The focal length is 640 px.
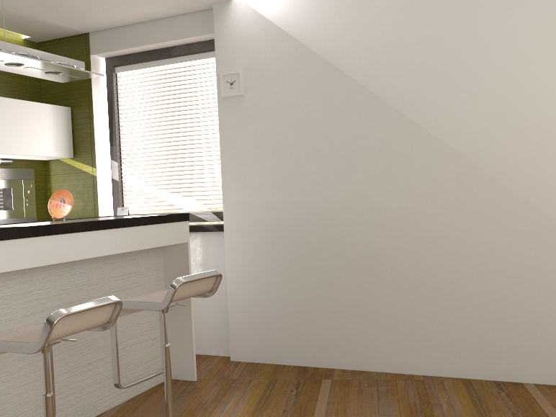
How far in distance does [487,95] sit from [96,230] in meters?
2.49

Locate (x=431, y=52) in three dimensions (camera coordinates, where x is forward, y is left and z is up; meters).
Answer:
(4.13, -0.97, 1.00)

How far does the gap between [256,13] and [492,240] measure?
7.40ft

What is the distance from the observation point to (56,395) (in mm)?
3353

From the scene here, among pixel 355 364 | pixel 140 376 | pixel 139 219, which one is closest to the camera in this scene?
pixel 139 219

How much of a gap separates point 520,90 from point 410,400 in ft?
6.44

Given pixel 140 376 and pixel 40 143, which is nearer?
pixel 140 376

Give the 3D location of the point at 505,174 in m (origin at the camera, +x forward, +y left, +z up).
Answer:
(3.98, -1.39, 0.21)

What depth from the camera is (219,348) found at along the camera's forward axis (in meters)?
4.94

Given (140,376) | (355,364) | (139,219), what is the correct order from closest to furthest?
(139,219), (140,376), (355,364)

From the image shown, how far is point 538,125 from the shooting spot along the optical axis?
3.90m

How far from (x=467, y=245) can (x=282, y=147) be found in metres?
1.41

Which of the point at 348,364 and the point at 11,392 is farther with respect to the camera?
the point at 348,364

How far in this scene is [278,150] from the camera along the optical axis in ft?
15.0

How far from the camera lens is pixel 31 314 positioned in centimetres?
321

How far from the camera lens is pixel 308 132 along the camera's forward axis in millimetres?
4467

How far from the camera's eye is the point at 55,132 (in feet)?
17.1

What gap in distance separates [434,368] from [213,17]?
2.92m

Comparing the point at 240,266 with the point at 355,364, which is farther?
the point at 240,266

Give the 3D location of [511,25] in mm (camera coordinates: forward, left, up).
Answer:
(3939, -1412, 1107)

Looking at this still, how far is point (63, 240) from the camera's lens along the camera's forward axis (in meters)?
3.15

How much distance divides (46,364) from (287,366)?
237 cm

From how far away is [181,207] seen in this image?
17.2 ft
